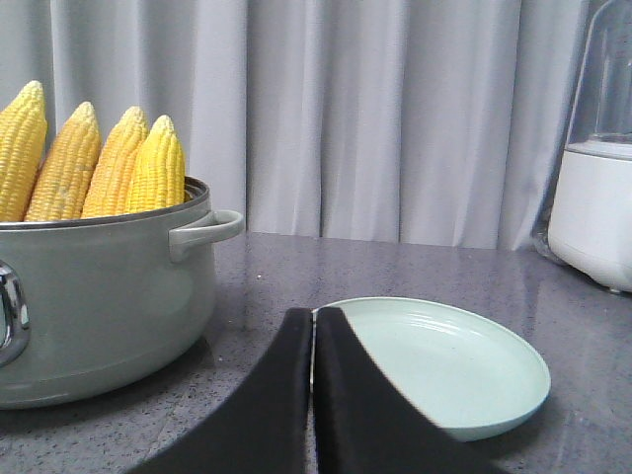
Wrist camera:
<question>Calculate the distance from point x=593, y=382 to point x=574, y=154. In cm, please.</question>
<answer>35.2</answer>
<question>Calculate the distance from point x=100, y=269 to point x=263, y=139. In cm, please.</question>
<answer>50.7</answer>
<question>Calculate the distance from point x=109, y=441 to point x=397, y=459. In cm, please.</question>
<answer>30.6</answer>
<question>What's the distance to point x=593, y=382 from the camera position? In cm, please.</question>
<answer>40.8</answer>
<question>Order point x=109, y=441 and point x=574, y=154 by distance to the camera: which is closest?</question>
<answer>point x=109, y=441</answer>
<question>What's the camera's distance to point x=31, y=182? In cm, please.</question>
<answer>43.1</answer>
